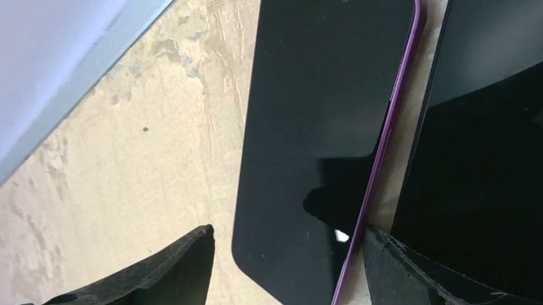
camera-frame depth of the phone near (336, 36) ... 13.3 centimetres
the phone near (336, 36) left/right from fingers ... right: 2.0 centimetres
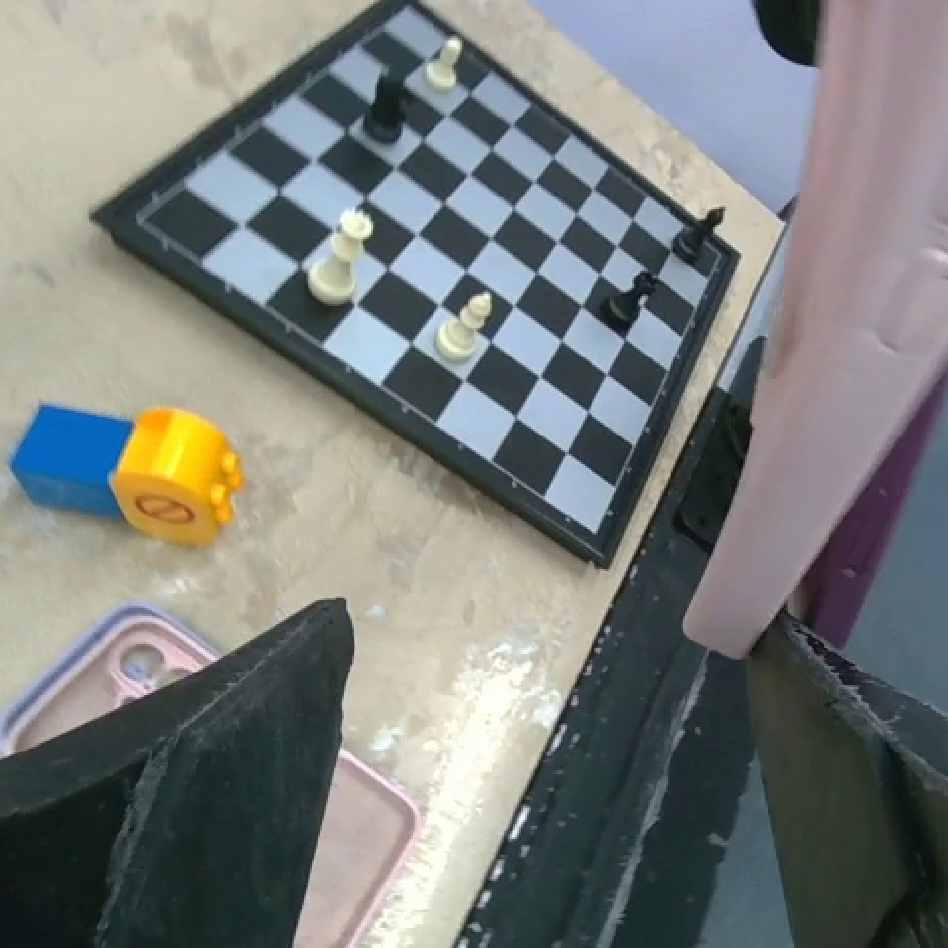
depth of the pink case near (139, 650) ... 34.7 centimetres
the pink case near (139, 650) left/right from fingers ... left: 17.8 centimetres
